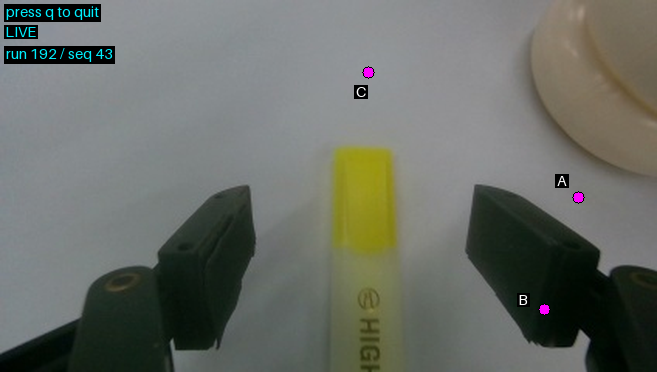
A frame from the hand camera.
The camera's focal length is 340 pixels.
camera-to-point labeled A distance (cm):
14.8
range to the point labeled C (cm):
15.9
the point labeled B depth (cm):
7.1
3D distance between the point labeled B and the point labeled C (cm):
12.2
